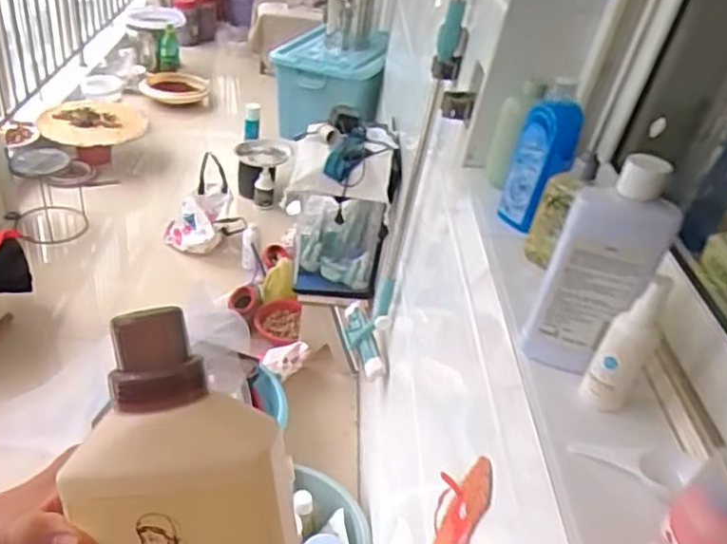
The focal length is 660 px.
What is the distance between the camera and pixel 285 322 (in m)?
2.061

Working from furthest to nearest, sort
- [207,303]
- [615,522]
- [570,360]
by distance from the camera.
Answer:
[207,303] → [570,360] → [615,522]

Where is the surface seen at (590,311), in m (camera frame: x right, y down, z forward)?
(0.204, 0.041, 0.652)

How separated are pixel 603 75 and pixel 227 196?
161.1cm

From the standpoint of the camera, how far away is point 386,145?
1678 millimetres

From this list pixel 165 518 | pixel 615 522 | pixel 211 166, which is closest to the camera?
pixel 165 518

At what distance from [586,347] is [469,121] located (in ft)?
1.586

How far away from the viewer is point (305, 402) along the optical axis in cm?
188.5

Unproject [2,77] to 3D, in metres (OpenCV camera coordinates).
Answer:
(-1.290, -0.696, 2.272)

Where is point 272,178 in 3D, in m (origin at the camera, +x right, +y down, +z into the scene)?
(-0.363, -0.354, 2.573)

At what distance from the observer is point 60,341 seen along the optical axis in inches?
75.76

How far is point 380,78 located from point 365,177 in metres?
0.840

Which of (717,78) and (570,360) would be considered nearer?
(570,360)

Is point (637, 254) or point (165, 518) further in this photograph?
point (637, 254)

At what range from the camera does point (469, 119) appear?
3.434ft

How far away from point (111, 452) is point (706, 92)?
980mm

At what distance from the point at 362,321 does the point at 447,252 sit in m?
0.319

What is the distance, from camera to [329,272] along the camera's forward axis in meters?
1.849

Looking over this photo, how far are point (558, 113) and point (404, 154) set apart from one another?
3.115ft

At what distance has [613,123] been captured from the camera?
97.9cm

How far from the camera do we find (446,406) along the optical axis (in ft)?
5.613

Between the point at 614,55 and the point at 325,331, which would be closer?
the point at 614,55

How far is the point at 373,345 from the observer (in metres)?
1.534
